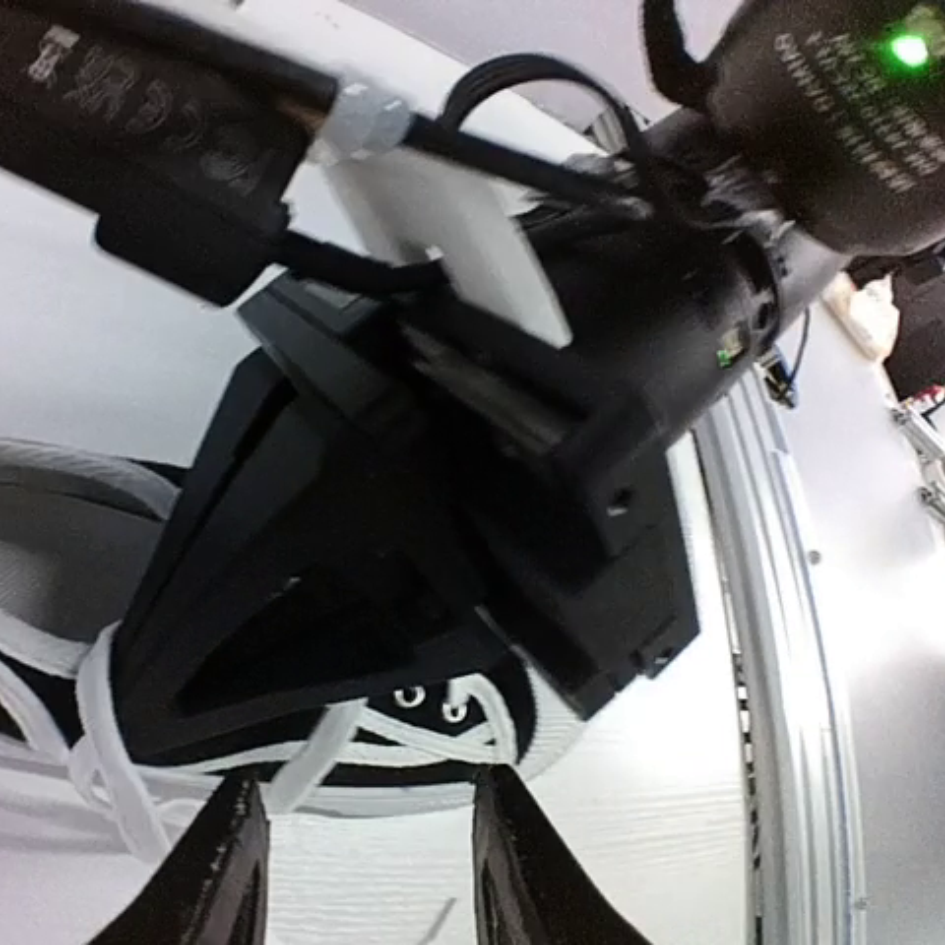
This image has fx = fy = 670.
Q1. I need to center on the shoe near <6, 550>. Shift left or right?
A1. left

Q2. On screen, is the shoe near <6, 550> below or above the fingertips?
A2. above

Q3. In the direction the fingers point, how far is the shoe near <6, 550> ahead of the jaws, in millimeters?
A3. approx. 74 millimeters

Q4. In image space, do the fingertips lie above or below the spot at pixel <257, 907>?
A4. above

